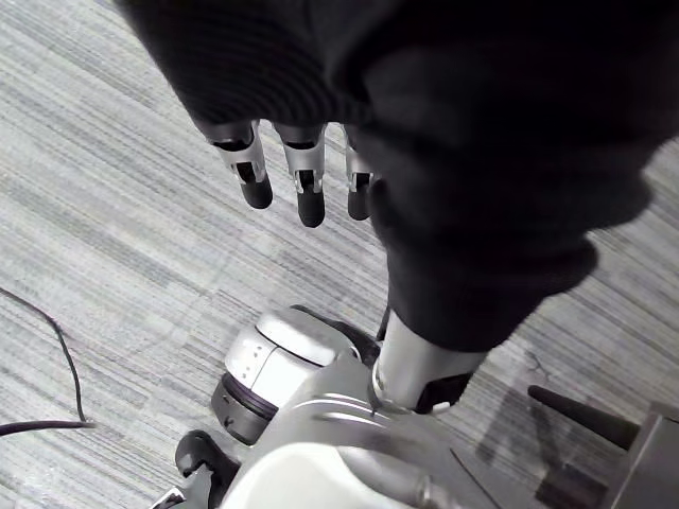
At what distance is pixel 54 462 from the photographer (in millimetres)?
542

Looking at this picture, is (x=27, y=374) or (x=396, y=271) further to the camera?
(x=27, y=374)

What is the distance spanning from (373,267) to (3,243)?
25.16 inches

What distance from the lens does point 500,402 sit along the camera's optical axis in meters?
0.616

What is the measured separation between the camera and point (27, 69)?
53.8 centimetres

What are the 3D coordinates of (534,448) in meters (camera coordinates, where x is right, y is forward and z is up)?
(0.357, 0.617, -0.348)

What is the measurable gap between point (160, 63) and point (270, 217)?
52.2 centimetres

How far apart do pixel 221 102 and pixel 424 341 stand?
0.074 metres

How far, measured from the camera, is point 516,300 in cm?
6.2

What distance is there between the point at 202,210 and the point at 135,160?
5.52 inches

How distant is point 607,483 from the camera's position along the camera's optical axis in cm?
63.0

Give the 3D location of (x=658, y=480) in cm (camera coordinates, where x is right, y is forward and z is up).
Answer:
(33.4, 33.7, -23.0)

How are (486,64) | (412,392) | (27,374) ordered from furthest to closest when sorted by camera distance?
(27,374)
(412,392)
(486,64)

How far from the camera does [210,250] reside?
1.837 ft

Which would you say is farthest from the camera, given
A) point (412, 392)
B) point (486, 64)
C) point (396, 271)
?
point (412, 392)

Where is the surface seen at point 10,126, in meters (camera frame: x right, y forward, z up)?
(-0.583, 0.538, 0.242)

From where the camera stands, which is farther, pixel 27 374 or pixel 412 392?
pixel 27 374

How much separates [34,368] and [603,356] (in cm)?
103.6

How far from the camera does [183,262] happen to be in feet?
1.824

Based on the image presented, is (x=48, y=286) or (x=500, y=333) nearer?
(x=500, y=333)

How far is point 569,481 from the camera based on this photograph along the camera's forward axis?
2.038 ft

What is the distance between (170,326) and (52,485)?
13.35 inches

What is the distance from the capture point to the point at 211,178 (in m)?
0.560
